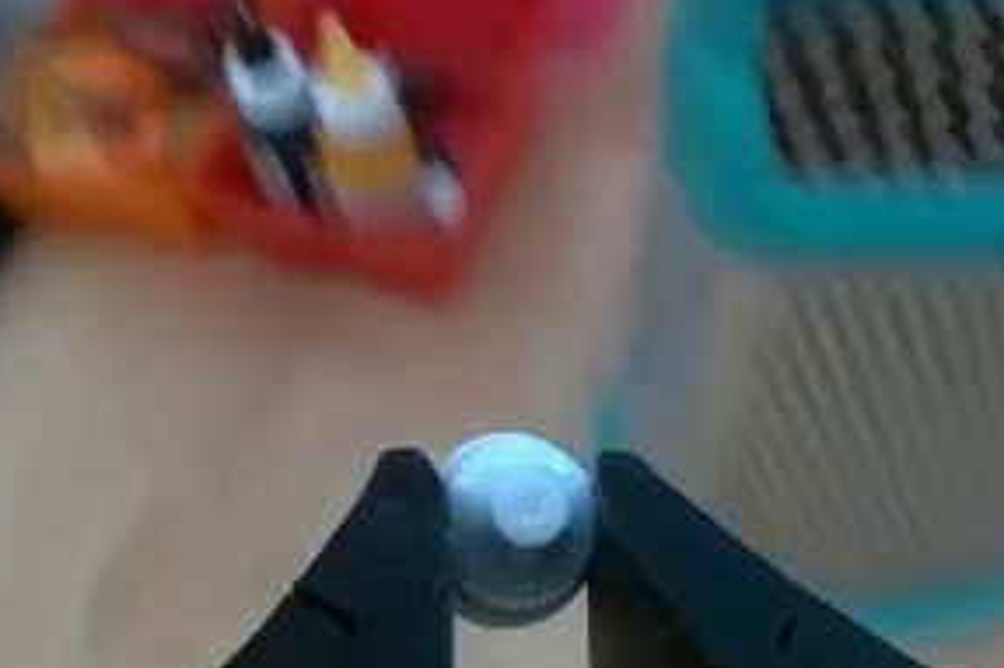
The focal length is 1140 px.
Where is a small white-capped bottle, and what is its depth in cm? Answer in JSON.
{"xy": [512, 508], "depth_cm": 9.5}
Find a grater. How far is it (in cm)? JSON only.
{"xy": [967, 222], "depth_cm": 22.3}
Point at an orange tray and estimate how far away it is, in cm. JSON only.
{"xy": [85, 134], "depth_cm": 49.2}
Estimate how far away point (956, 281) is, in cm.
23.8
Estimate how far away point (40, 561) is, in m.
0.420
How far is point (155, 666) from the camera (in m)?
0.390
